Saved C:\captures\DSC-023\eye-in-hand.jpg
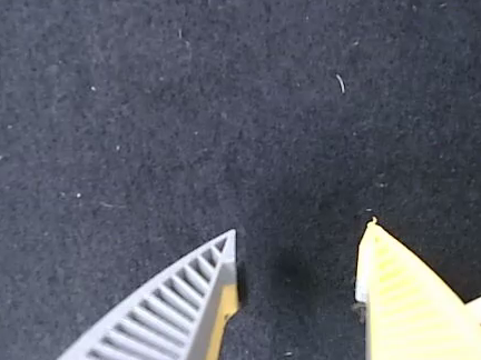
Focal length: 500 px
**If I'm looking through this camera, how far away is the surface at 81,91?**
148 millimetres.

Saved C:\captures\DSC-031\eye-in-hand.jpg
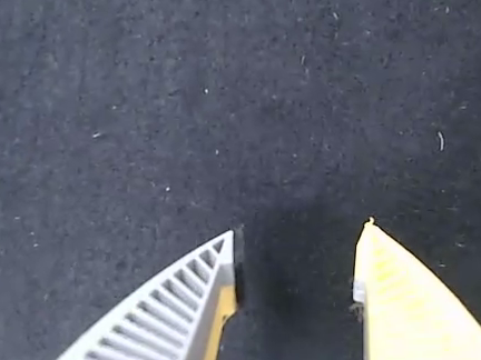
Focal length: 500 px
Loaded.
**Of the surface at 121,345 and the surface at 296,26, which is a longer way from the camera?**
The surface at 296,26.

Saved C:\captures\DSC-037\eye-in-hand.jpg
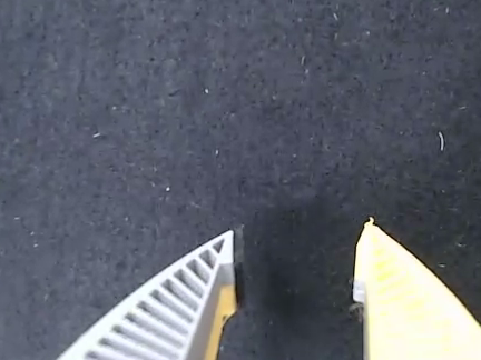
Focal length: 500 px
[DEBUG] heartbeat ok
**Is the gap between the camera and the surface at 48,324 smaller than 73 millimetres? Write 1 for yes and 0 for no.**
0

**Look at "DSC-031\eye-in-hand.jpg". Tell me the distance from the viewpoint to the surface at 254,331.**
144 millimetres.

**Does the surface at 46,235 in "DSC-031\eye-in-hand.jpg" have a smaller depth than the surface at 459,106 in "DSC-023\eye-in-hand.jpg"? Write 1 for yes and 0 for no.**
0

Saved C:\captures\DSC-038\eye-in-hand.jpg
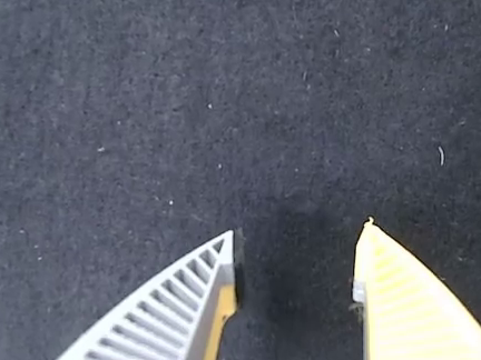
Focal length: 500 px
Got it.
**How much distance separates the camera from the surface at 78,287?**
152 millimetres.

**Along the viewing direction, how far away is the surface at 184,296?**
108 millimetres.

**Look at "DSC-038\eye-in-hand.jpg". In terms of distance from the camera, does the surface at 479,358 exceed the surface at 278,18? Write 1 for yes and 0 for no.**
0

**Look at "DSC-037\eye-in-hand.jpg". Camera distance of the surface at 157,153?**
150 millimetres.

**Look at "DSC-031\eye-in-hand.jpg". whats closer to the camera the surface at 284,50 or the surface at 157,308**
The surface at 157,308.

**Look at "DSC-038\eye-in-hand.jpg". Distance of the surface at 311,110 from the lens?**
147 millimetres.

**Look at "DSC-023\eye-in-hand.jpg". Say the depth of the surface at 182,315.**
100 millimetres.

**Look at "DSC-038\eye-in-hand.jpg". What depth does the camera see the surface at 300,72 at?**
148 millimetres.

